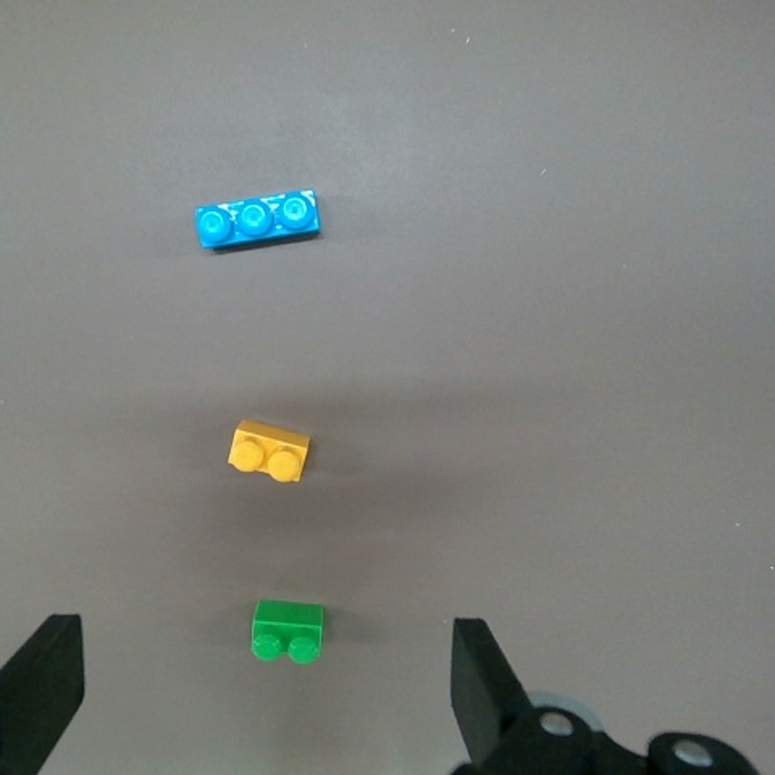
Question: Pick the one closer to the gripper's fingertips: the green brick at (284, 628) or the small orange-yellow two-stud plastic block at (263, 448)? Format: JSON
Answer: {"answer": "small orange-yellow two-stud plastic block"}

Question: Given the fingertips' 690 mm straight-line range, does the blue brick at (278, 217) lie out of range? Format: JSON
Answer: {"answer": false}

